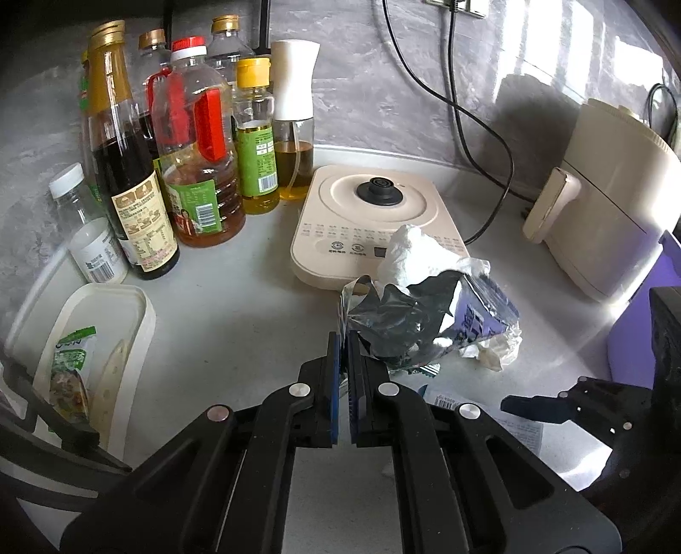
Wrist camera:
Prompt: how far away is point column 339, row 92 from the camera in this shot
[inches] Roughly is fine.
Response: 12 inches or so.

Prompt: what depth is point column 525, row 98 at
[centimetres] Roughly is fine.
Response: Roughly 26 centimetres.

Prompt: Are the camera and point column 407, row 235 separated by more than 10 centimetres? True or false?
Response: True

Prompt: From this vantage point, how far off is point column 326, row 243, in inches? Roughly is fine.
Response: Roughly 9 inches.

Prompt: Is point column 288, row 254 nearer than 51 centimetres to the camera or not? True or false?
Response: True

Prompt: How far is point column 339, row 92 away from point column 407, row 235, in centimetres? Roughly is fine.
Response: That's roughly 24 centimetres.

